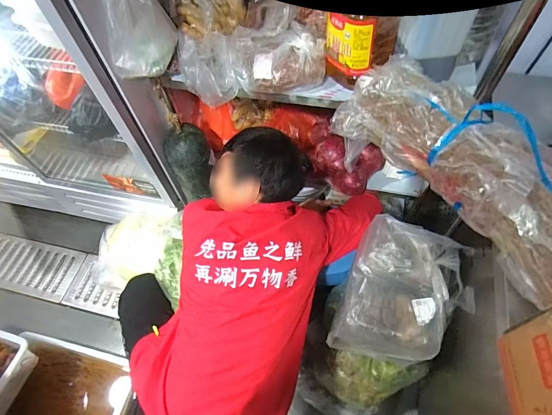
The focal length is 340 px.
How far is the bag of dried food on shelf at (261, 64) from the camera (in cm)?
89.8
